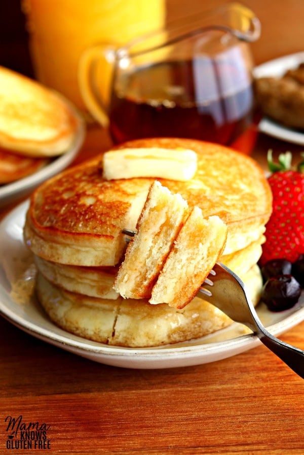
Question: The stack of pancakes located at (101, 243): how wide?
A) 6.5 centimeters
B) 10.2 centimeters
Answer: B

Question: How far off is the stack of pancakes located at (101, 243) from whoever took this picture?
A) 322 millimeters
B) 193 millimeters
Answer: A

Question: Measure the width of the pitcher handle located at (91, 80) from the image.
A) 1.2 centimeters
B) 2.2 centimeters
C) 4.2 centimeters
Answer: B

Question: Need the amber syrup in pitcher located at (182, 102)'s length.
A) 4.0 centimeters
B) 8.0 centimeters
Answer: B

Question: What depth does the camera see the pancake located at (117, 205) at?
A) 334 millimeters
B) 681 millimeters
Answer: A

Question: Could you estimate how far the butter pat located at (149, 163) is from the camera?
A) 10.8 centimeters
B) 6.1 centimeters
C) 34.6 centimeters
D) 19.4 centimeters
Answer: C

